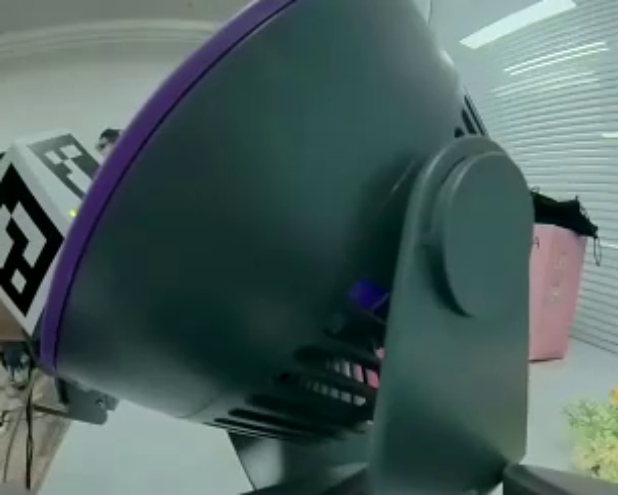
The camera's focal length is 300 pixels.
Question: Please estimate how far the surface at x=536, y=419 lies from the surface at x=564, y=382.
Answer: approx. 14.2 centimetres

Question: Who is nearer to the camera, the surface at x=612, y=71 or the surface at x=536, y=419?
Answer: the surface at x=536, y=419

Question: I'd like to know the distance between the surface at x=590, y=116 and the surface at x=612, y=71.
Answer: approx. 13.0 centimetres

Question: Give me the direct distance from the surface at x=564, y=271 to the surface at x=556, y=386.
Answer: approx. 22.5 centimetres

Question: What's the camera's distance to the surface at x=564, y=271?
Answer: approx. 42.9 centimetres

